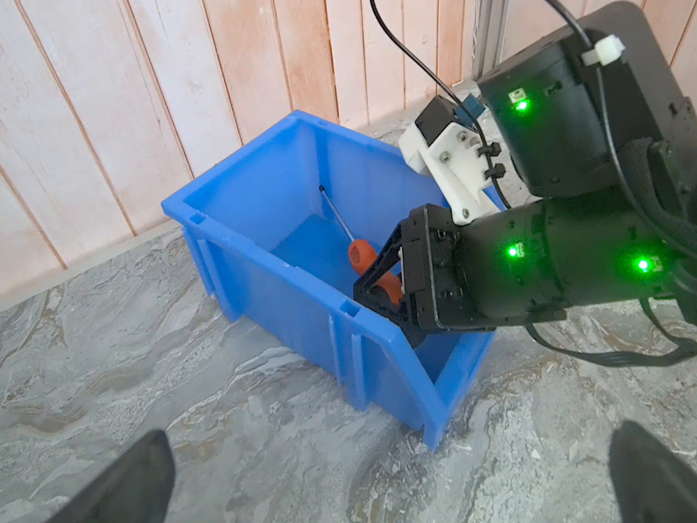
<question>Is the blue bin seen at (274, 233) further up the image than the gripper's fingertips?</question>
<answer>Yes.</answer>
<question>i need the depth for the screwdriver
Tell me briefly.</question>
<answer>The screwdriver is at a depth of 407 millimeters.</answer>
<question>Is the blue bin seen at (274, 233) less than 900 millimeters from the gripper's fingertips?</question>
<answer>Yes</answer>
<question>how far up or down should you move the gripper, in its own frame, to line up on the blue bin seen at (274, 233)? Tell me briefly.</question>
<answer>You'd move 139 millimeters down.</answer>
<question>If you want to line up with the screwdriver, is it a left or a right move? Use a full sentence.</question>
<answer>To center on the screwdriver, the arm must translate left.</answer>
